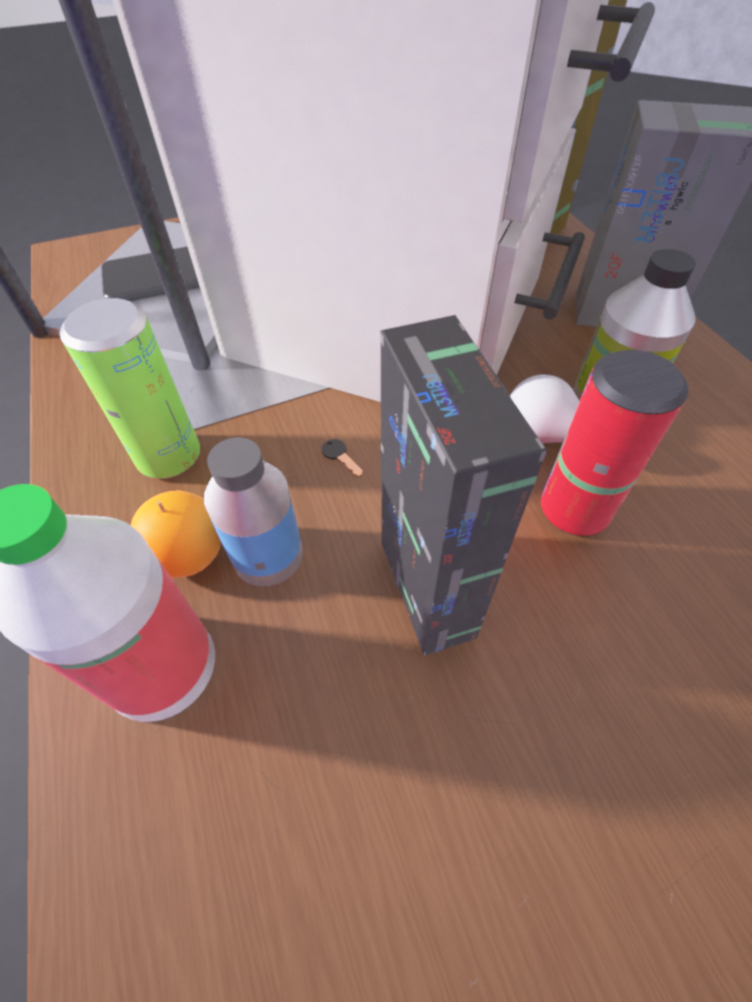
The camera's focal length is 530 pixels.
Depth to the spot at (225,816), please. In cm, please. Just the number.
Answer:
29.5
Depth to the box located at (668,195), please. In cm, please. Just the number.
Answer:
43.9
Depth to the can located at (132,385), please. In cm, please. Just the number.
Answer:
35.4
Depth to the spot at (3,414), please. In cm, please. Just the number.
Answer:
134.5
